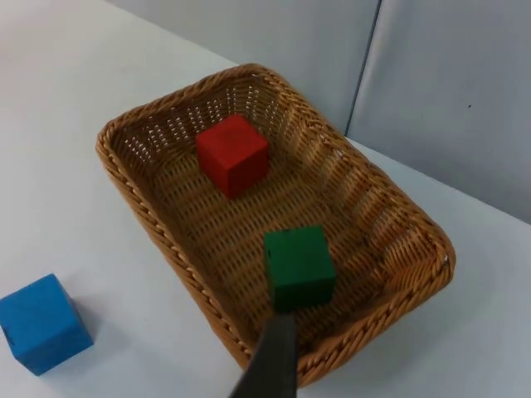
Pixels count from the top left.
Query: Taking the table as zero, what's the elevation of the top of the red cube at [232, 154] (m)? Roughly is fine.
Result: The top of the red cube at [232, 154] is 0.06 metres above the table.
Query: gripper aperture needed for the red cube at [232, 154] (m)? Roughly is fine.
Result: From the image, the width of the red cube at [232, 154] is estimated at 0.07 metres.
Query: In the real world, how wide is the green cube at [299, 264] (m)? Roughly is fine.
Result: To fit around the green cube at [299, 264], the fingers should spread 0.05 metres.
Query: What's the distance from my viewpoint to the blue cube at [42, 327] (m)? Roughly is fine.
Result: The distance between the camera and the blue cube at [42, 327] comes out to 0.38 metres.
